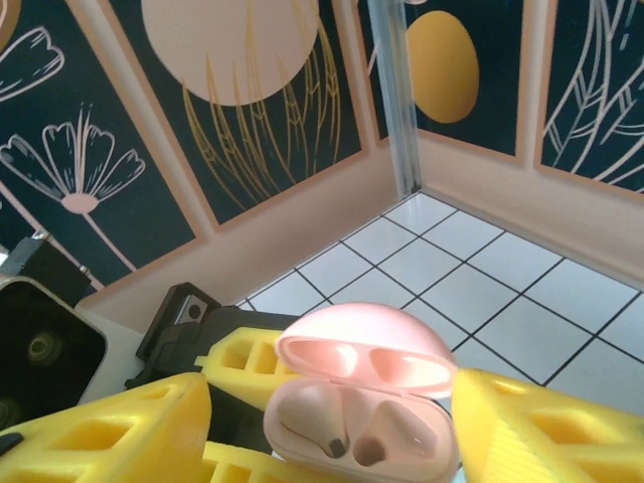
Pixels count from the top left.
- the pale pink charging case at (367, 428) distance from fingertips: 1.3 cm
